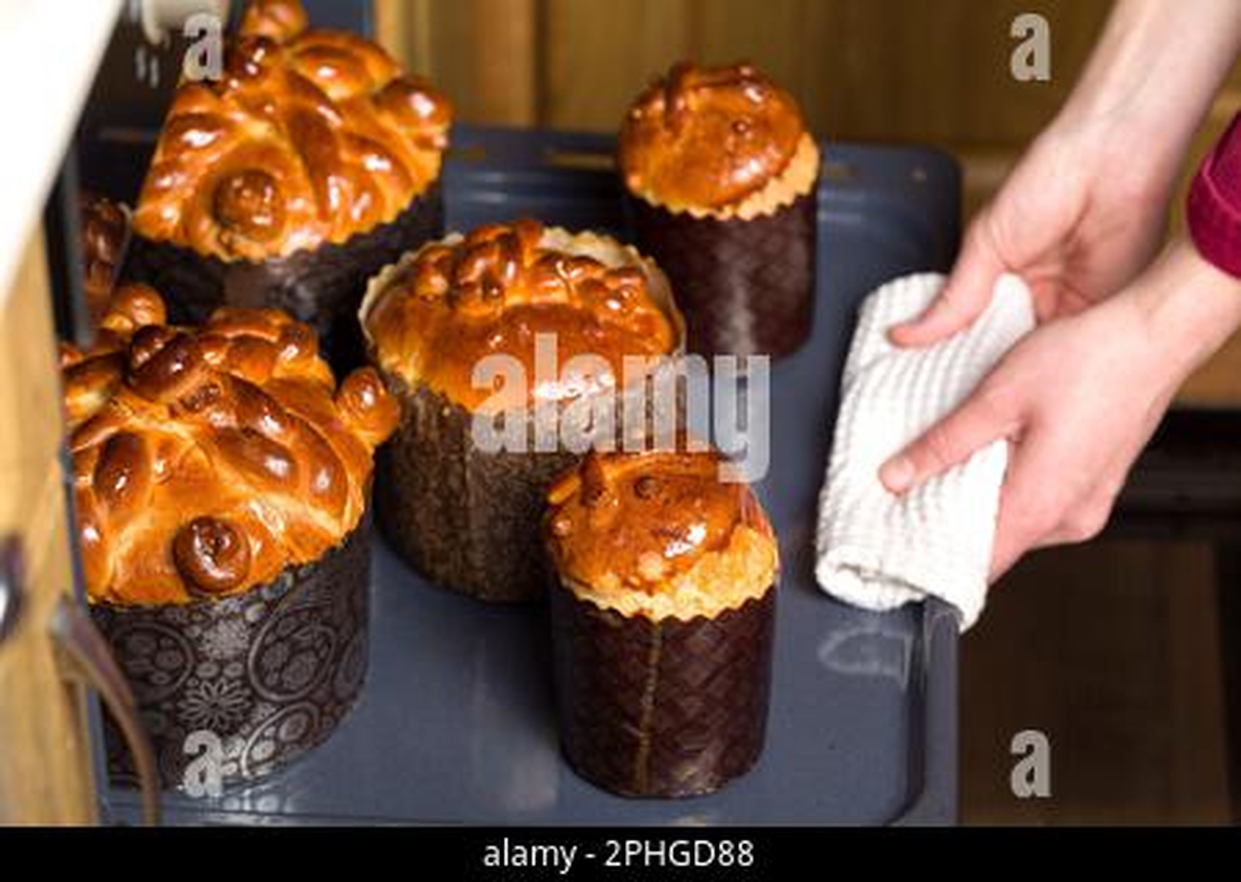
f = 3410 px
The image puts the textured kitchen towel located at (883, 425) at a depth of 146 centimeters.
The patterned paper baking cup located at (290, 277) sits 143 centimeters from the camera.
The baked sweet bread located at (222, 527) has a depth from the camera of 125 centimeters.
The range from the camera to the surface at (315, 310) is 145 centimeters.
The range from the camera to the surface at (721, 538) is 127 centimeters.
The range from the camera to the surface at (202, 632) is 127 centimeters.
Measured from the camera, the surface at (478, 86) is 196 centimeters away.
